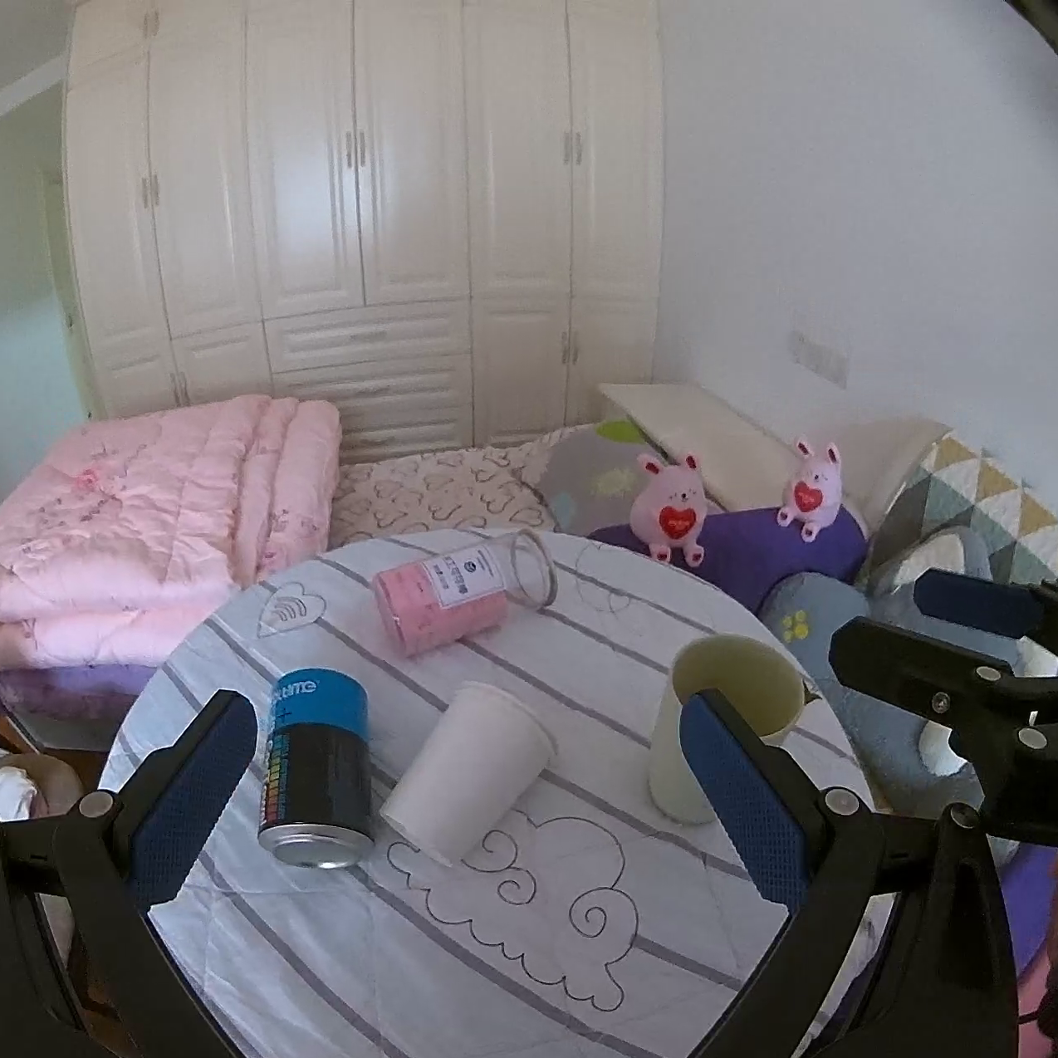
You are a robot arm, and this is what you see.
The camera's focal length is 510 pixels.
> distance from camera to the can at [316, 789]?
23.5 cm
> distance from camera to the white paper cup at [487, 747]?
25.7 cm
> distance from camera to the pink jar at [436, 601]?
36.2 cm
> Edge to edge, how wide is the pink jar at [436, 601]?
6.3 cm
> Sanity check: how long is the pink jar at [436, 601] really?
13.8 cm
